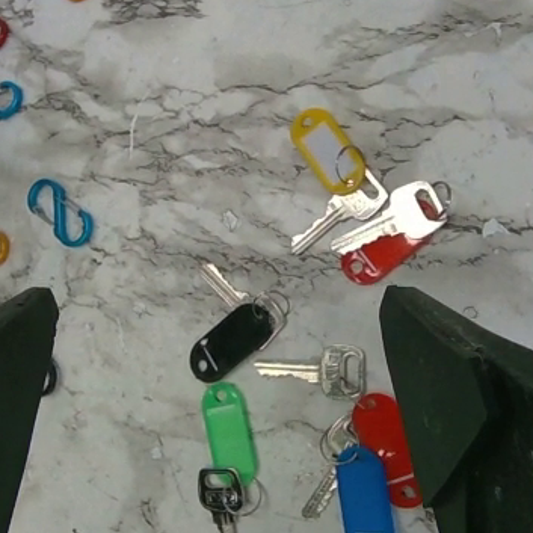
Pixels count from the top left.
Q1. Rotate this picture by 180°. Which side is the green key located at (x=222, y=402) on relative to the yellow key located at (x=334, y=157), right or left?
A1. right

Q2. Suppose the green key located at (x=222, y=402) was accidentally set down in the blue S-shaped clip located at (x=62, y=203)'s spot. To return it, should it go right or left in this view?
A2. right

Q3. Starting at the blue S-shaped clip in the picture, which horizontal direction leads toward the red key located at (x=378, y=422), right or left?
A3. right

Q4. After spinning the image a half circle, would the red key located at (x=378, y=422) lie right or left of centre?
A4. left

